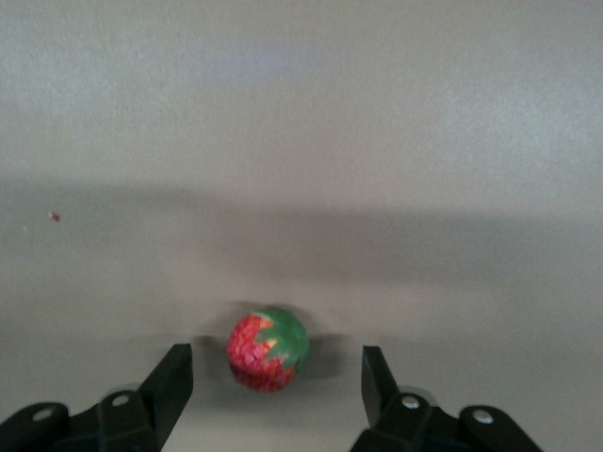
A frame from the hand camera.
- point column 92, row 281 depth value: 0.151 m.
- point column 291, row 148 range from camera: 0.146 m.
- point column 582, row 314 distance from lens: 0.167 m.
